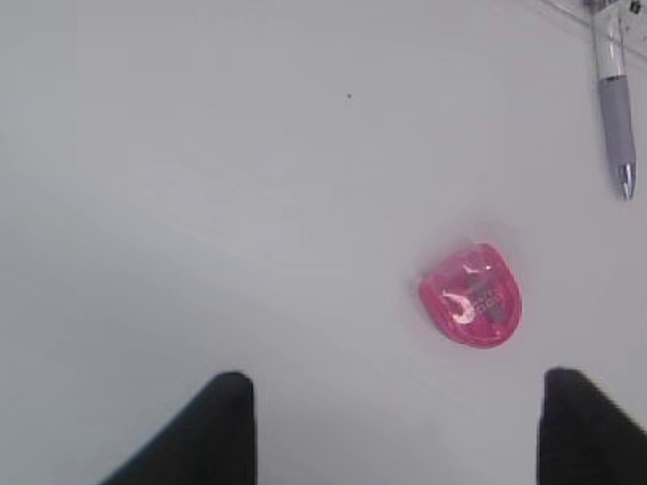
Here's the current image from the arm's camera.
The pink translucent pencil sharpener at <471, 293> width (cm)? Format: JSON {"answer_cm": 3.8}
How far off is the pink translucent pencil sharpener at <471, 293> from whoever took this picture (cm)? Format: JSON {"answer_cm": 32.5}
